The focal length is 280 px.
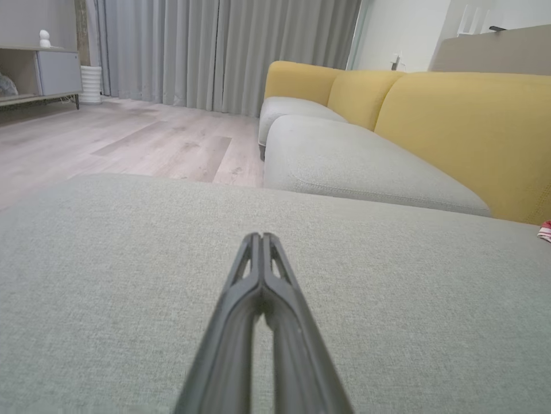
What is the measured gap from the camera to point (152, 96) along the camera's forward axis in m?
3.402

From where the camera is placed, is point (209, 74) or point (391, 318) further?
point (209, 74)

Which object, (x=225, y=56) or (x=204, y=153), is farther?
(x=225, y=56)

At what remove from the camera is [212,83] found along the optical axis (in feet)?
11.110

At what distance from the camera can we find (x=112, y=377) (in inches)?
6.39

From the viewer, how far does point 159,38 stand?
3.153 meters

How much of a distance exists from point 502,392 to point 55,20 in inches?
140.05

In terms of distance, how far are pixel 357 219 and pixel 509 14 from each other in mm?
1864

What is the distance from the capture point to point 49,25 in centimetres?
231.4

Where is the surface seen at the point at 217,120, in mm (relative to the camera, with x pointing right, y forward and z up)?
(-608, 2930, 899)

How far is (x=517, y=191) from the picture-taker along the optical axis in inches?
28.47

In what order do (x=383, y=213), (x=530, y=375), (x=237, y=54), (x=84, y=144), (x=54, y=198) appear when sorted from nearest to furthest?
(x=530, y=375) → (x=54, y=198) → (x=383, y=213) → (x=84, y=144) → (x=237, y=54)

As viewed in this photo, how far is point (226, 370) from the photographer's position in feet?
0.184

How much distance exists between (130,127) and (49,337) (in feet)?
7.616

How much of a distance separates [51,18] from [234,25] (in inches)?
69.07

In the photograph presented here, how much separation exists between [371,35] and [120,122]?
2.409 meters

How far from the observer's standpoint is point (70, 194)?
0.370 metres

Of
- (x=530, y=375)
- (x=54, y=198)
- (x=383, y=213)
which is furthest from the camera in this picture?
(x=383, y=213)

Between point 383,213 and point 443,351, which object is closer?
point 443,351

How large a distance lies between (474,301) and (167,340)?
0.926 ft

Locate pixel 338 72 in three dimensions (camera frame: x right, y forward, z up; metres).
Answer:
(0.574, 2.654, 1.232)

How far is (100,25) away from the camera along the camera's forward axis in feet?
10.008

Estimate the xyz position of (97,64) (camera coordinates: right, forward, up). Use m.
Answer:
(-2.076, 3.178, 1.668)
